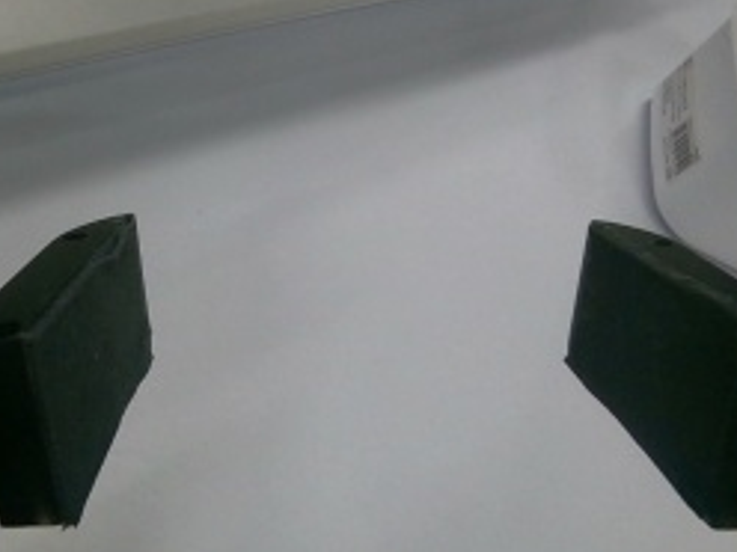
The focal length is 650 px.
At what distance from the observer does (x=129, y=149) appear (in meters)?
0.208

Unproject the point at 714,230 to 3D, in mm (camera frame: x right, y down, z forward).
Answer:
(147, -20, 287)

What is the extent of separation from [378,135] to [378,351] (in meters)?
0.092

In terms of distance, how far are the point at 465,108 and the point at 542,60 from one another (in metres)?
0.066

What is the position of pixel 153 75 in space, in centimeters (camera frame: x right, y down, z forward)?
(-7.7, -7.2, 22.4)

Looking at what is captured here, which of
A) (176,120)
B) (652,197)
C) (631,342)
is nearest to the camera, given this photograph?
(631,342)

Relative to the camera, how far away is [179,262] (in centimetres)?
19.7

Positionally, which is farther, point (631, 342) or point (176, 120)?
point (176, 120)

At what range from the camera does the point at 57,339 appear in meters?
0.074

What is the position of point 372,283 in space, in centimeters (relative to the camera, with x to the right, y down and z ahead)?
(0.1, 0.3, 22.4)

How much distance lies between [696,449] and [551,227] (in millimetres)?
192

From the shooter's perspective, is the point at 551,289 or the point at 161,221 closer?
the point at 161,221

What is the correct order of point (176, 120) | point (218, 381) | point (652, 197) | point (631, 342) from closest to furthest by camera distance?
1. point (631, 342)
2. point (218, 381)
3. point (176, 120)
4. point (652, 197)

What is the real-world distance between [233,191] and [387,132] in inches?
2.89

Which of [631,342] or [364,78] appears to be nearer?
[631,342]

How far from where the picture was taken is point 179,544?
0.162 m

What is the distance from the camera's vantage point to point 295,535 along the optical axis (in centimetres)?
17.5

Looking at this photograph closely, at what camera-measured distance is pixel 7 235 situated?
0.587ft

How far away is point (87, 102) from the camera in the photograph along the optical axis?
0.209m

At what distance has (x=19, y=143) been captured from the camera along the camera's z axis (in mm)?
193

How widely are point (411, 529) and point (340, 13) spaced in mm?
209

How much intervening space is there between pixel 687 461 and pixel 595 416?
154 mm

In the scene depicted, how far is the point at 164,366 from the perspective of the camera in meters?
0.181
